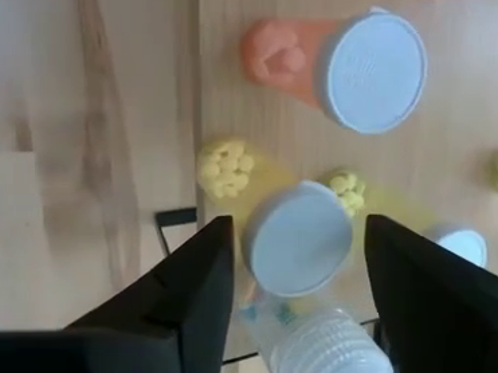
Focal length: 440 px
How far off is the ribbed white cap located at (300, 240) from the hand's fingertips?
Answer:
About 1 cm.
